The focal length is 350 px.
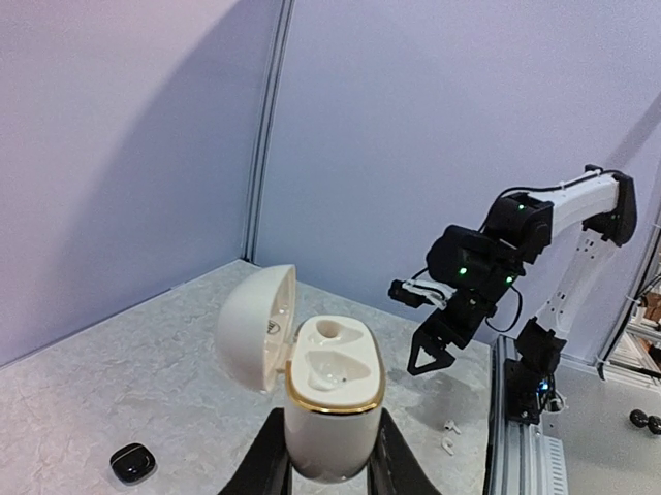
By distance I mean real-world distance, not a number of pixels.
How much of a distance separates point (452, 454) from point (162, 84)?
2.649 feet

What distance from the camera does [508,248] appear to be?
0.390 meters

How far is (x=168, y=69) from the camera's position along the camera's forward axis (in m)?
0.580

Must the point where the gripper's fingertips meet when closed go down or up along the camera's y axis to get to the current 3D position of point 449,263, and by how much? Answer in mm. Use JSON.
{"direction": "up", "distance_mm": 27}

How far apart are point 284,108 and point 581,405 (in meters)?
1.010

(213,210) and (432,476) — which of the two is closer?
(432,476)

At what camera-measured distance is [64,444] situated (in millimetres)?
308

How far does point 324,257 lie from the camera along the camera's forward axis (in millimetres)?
938

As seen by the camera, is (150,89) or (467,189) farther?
(467,189)

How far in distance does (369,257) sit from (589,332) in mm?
605

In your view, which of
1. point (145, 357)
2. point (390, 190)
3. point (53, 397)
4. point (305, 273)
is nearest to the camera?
point (53, 397)

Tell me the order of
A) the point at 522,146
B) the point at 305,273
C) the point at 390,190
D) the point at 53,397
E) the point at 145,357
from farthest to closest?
the point at 305,273 → the point at 390,190 → the point at 522,146 → the point at 145,357 → the point at 53,397

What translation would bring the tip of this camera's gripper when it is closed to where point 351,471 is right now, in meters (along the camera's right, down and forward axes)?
(0.005, 0.001, -0.023)

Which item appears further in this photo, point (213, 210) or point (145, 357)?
point (213, 210)

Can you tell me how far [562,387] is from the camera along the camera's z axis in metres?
0.598

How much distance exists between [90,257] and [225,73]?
496 mm

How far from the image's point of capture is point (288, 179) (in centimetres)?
93.6

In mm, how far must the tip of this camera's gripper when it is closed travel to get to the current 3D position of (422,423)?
485

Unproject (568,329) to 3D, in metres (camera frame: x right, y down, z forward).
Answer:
(0.421, 0.154, 0.503)

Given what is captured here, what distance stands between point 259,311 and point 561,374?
0.835 meters

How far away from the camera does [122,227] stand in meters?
0.594

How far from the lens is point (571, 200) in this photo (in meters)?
0.398

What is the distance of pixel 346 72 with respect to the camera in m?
0.802

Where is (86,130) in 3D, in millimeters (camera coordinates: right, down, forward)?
(-397, -183, 465)

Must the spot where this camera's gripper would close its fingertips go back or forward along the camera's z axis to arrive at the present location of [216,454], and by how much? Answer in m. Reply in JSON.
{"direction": "forward", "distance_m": 0.284}

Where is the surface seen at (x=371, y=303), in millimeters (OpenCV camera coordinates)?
(115, 164, 911)

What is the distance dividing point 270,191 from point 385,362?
0.569 meters
